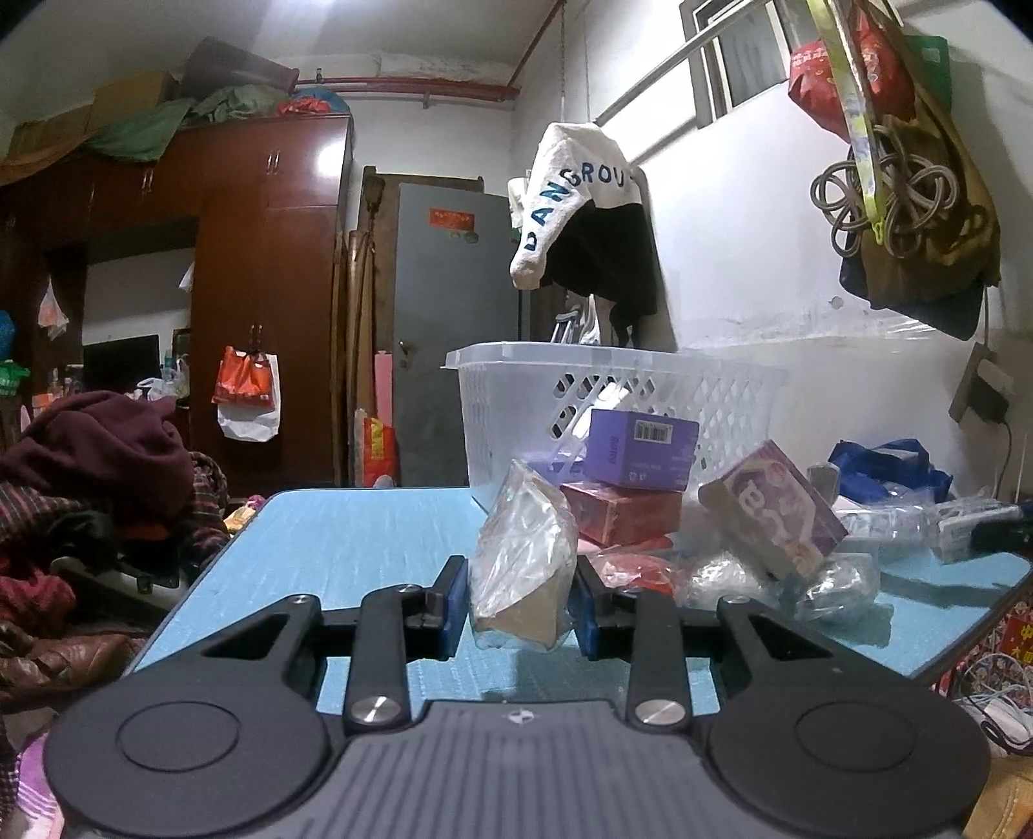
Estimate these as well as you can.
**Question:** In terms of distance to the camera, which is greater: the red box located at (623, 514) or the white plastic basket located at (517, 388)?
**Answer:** The more distant is the white plastic basket.

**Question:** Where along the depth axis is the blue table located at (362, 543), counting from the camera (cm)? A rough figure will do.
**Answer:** The depth is 31 cm.

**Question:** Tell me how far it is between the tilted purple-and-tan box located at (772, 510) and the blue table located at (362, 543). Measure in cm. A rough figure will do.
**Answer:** 25 cm or so.

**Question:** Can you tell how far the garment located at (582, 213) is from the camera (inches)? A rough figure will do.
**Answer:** It's 51 in away.

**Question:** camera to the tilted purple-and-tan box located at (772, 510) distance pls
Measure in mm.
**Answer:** 207 mm from the camera.

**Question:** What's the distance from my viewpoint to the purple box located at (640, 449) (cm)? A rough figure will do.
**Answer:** It's about 24 cm away.

